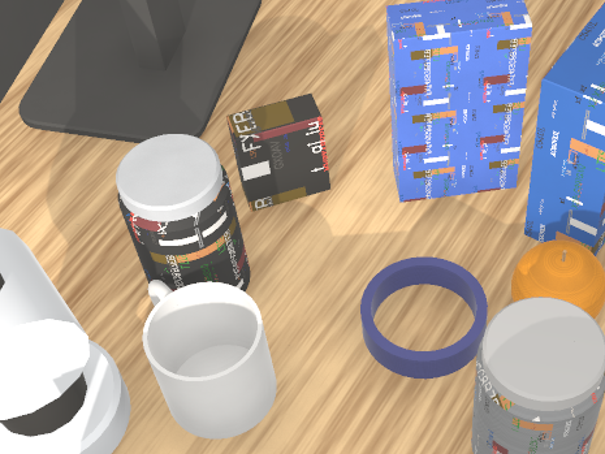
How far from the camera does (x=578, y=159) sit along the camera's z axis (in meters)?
0.692

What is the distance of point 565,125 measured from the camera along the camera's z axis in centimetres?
67.8

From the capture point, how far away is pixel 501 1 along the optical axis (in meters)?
0.708

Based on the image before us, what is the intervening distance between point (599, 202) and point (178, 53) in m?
0.423

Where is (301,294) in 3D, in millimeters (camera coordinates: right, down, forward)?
(-1, 51, 772)

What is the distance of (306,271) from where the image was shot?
2.579ft

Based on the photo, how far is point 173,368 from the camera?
72.8 cm

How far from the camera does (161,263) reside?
2.337ft

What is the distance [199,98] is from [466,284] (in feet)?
1.019

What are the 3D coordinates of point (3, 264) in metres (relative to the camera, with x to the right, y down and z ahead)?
(-0.175, 0.023, 0.613)

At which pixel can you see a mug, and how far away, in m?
(207, 346), 0.744 m

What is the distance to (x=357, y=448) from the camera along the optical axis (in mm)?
685

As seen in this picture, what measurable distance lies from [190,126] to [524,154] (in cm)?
28.5

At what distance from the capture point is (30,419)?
0.662 m

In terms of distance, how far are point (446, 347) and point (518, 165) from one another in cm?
20.5
